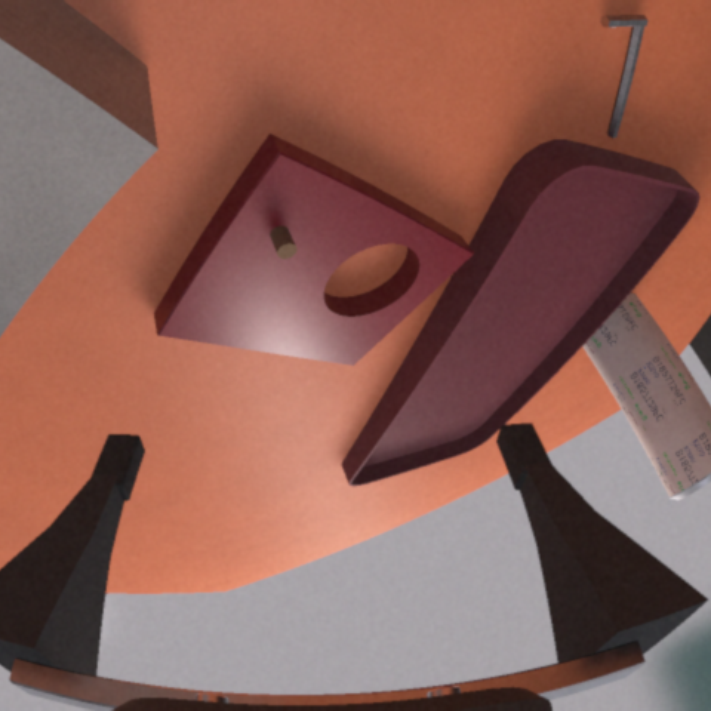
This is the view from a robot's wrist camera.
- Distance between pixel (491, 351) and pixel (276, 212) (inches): 7 in
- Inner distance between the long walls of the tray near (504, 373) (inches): 5 in
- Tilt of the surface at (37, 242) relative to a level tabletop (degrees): 0°
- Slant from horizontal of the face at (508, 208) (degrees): 90°
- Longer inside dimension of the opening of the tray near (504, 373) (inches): 11 in
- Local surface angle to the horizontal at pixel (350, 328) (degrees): 0°
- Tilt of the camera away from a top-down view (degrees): 61°
